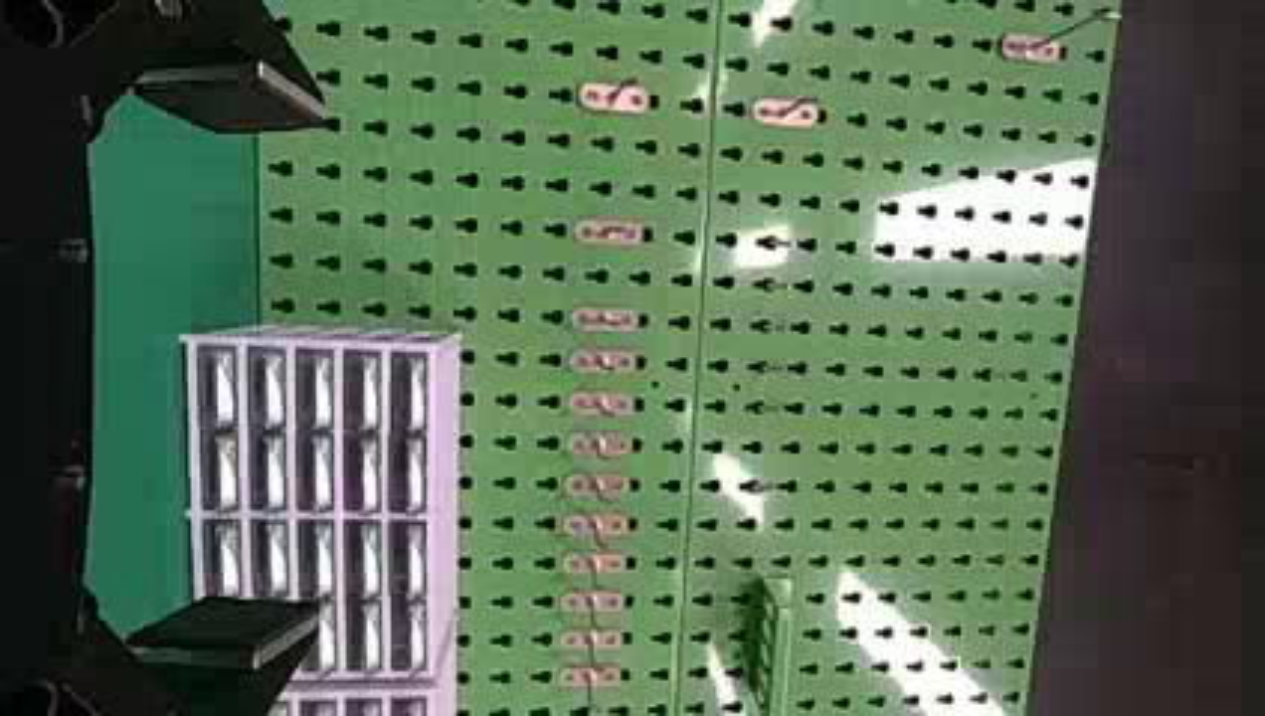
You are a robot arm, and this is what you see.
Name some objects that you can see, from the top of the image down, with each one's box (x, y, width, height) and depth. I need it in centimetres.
- green pegboard: [260, 0, 856, 716], 76.6 cm
- white drawer organizer: [182, 325, 277, 391], 58.3 cm

